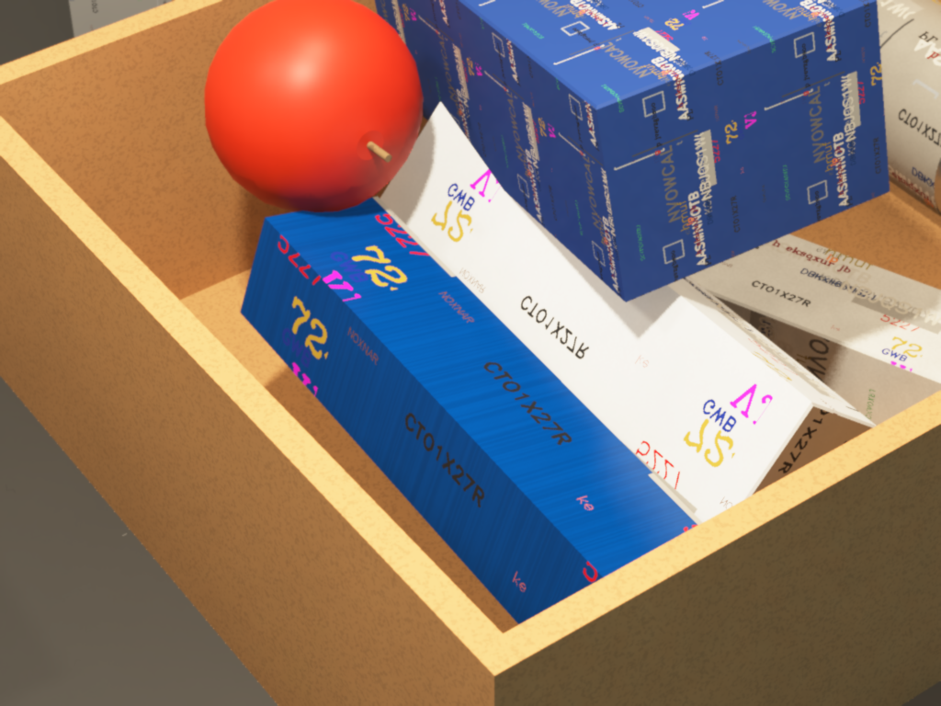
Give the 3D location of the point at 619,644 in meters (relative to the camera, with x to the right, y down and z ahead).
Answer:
(0.037, 0.073, 0.557)

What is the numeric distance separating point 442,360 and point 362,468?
0.293 feet

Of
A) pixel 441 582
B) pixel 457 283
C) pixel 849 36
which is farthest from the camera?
pixel 457 283

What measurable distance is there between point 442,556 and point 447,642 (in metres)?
0.173

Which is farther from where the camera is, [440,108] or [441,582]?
[440,108]

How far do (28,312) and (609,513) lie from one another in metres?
0.214

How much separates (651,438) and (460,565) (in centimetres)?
8.6

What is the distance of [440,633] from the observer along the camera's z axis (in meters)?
0.547

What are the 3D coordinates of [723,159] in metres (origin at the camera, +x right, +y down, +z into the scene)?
(0.074, -0.056, 0.651)

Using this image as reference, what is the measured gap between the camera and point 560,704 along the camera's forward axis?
1.822 ft

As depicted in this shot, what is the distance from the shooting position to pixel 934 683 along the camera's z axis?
0.681 meters

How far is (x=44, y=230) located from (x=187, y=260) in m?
0.129

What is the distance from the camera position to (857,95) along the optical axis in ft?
2.171

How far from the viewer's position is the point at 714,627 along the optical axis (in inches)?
22.86

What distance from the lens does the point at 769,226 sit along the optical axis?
0.671 m

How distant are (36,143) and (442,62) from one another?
0.136 metres

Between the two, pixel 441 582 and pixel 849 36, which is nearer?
pixel 441 582

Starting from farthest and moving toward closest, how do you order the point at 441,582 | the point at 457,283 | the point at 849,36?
the point at 457,283 > the point at 849,36 > the point at 441,582

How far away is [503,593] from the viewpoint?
2.131 feet

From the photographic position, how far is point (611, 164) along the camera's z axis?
0.634 metres

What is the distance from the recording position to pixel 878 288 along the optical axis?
76.2 centimetres

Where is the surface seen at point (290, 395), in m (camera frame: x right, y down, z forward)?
(-0.062, 0.015, 0.777)

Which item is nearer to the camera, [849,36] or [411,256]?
[849,36]
